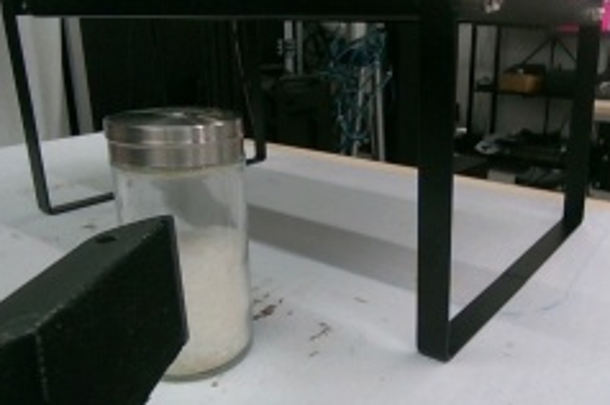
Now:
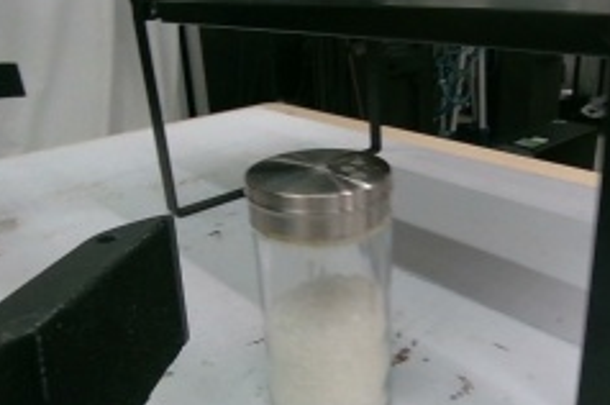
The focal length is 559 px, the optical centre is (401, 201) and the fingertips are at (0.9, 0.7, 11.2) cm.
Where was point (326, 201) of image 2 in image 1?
[181, 133]
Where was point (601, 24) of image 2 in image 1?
out of view
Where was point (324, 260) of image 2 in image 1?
[179, 190]
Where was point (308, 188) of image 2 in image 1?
[165, 123]
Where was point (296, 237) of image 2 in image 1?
[152, 167]
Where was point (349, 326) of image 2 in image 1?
[204, 258]
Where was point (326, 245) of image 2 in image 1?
[181, 175]
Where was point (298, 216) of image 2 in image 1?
[155, 147]
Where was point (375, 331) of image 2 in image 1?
[231, 265]
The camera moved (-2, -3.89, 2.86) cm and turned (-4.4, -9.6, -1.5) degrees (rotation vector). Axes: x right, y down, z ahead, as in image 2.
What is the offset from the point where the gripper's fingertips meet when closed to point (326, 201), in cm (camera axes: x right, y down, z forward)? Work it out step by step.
In image 1: (181, 133)
Lens distortion: small
With the camera's turn undone = (181, 133) rotated by (4.4, 9.6, 1.5) degrees = (284, 89)
Shift in y = 89 - 201 = -112 px
Pixels from centre = 89 - 201 = -112 px
Depth = (focal length × move down - pixels from centre × move ahead) / shift = (559 × (-3.89) - (-112) × 2.86) / (-112) = (-2174.51 - (-320.32)) / (-112) = -1854.19 / (-112) = 16.6 cm
Right of the camera = (x - centre x) × depth / focal length = (326 - 401) × 16.6 / 559 = -2.2 cm
Down from the camera = (y - centre y) × depth / focal length = (201 - 201) × 16.6 / 559 = 0.0 cm
From the fingertips = (right, down, depth) - fingertips = (-2.2, 0.0, 16.6) - (0.9, 0.7, 11.2) = (-3.1, -0.7, 5.4) cm
Would the fingertips close on that exact spot? no
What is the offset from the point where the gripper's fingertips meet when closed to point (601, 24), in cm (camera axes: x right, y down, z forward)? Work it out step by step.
In image 1: out of view, so can't triangulate
Depth by eye ≈ 16.5 cm
Right of the camera = (x - centre x) × depth / focal length = (601 - 401) × 16.5 / 559 = 5.9 cm
Down from the camera = (y - centre y) × depth / focal length = (24 - 201) × 16.5 / 559 = -5.2 cm
From the fingertips = (right, down, depth) - fingertips = (5.9, -5.2, 16.5) - (0.9, 0.7, 11.2) = (5.0, -5.9, 5.3) cm
Would the fingertips close on that exact spot? no
